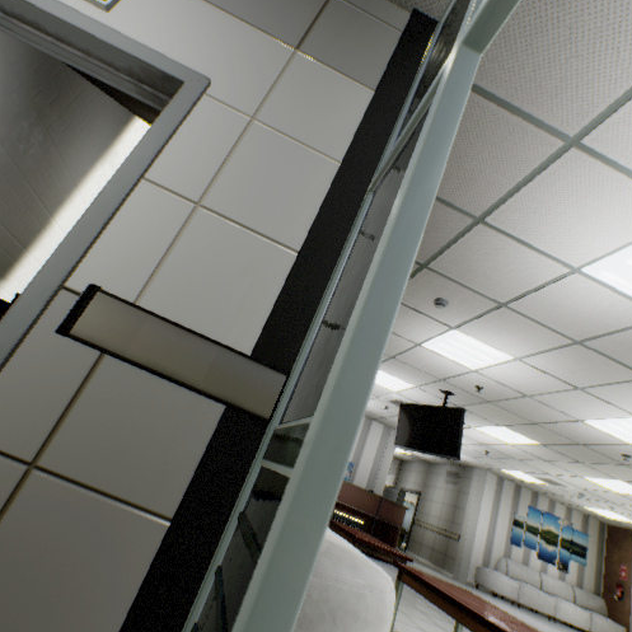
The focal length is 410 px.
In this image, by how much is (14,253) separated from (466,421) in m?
8.73

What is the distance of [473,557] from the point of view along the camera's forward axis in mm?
12597

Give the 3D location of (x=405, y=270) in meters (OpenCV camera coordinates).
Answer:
(0.18, -0.09, 0.81)

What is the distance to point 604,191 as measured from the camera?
2.74 m

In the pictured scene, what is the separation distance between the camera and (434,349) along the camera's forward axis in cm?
626

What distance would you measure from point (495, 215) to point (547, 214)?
0.38 m

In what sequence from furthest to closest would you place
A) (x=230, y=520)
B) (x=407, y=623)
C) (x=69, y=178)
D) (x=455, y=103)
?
(x=69, y=178) → (x=407, y=623) → (x=230, y=520) → (x=455, y=103)

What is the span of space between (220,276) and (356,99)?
1.13 m

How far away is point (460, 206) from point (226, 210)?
244cm

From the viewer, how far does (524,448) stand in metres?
9.35

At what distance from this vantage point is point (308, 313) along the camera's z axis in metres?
1.52

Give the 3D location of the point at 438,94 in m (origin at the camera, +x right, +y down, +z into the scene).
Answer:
(0.32, -0.57, 1.02)

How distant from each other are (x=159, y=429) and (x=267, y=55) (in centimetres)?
170

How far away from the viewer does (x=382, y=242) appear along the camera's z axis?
0.86m

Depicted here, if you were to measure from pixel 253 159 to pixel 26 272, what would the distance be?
474cm

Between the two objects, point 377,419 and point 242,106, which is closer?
point 242,106

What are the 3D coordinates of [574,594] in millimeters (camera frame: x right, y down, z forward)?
(7962, 8544, 12785)

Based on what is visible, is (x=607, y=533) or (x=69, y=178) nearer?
(x=69, y=178)

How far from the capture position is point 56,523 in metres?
1.19

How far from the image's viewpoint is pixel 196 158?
1626mm

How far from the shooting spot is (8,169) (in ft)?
13.2

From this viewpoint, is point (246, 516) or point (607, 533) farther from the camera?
point (607, 533)

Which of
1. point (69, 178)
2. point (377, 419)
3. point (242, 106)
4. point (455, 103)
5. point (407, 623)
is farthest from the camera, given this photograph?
point (377, 419)
